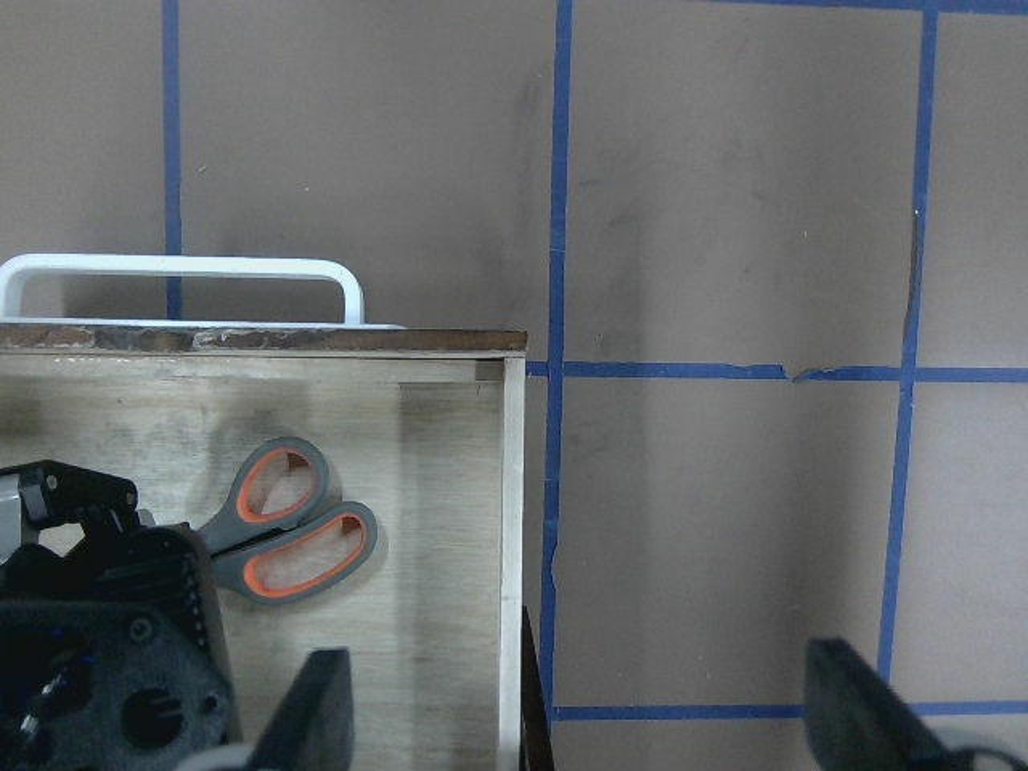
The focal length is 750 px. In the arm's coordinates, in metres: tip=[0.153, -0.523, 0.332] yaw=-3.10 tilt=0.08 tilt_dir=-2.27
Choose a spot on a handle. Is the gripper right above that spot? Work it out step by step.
Handle: pixel (20, 269)
Going straight down, the gripper lands at: (527, 499)
Gap right in the picture ≈ -0.227 m
Gap up in the picture ≈ 0.109 m
Picture right, in the arm's axes = (cos(yaw), sin(yaw)) = (cos(-3.10), sin(-3.10)) = (-0.999, -0.042)
Picture up, in the arm's axes = (-sin(yaw), cos(yaw)) = (0.042, -0.999)
Move = gap right × picture right + gap up × picture up = -0.227 × (-0.999, -0.042) + 0.109 × (0.042, -0.999) = (0.231, -0.099) m
New position = tip + move = (0.153, -0.523) + (0.231, -0.099) = (0.384, -0.622) m
Length of the move = √(0.231² + (-0.099)²) = 0.251 m
Lined up (within 0.02 m)? 0.251 ≥ 0.02, so no
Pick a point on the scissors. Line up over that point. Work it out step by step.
Scissors: pixel (277, 513)
Going straight down, the gripper lands at: (527, 499)
Gap right in the picture ≈ -0.123 m
Gap up in the picture ≈ -0.011 m
Picture right, in the arm's axes = (cos(yaw), sin(yaw)) = (cos(-3.10), sin(-3.10)) = (-0.999, -0.042)
Picture up, in the arm's axes = (-sin(yaw), cos(yaw)) = (0.042, -0.999)
Move = gap right × picture right + gap up × picture up = -0.123 × (-0.999, -0.042) + (-0.011) × (0.042, -0.999) = (0.122, 0.016) m
New position = tip + move = (0.153, -0.523) + (0.122, 0.016) = (0.275, -0.507) m
Length of the move = √(0.122² + 0.016²) = 0.123 m
Already lined up (within 0.02 m)? 0.123 ≥ 0.02, so no
